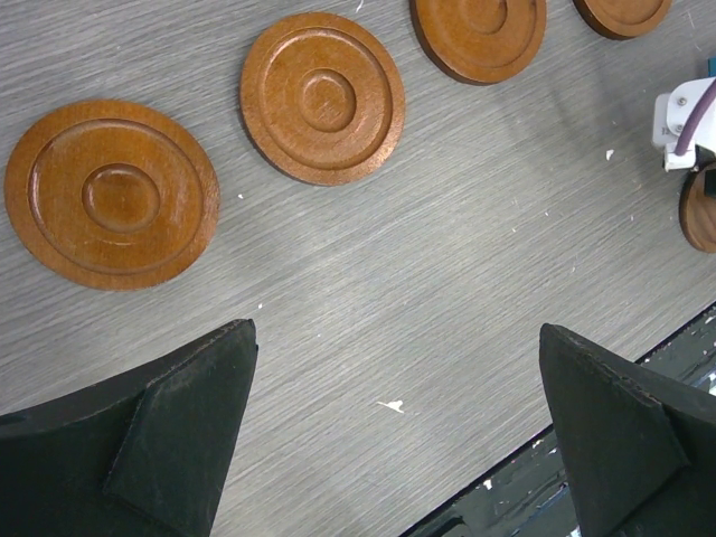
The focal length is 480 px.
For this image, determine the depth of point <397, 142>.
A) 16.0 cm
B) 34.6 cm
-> B
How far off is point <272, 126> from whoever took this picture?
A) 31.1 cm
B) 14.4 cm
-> A
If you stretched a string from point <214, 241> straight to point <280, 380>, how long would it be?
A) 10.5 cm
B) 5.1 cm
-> A
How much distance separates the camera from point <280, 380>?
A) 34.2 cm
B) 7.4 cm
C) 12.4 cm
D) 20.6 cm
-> A
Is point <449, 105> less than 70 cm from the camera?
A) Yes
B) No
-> A
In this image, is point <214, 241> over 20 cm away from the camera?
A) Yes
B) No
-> A
